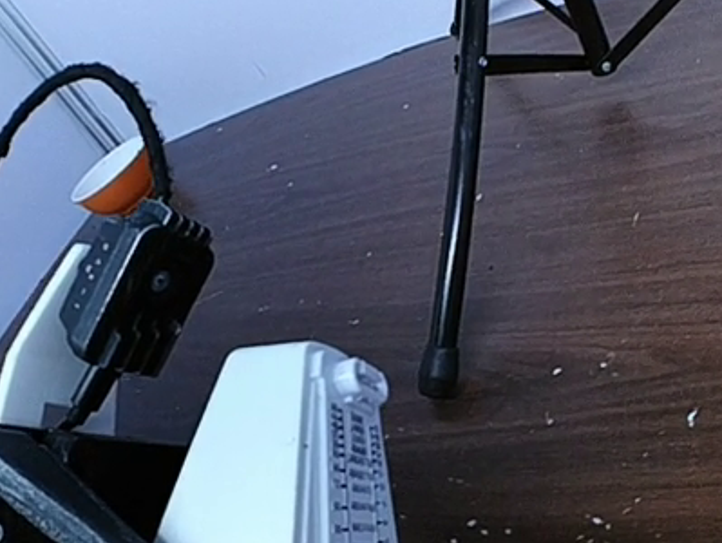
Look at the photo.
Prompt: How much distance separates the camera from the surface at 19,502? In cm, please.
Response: Somewhere near 12.0 centimeters.

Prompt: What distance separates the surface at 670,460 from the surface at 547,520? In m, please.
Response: It comes to 0.053 meters.

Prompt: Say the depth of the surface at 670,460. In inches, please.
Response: 8.2 inches from the camera.

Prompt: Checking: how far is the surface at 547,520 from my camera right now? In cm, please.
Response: The surface at 547,520 sits about 21.7 centimeters away.

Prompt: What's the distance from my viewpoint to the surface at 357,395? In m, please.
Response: Estimated at 0.149 meters.

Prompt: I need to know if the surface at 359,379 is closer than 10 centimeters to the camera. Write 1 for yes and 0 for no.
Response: 0

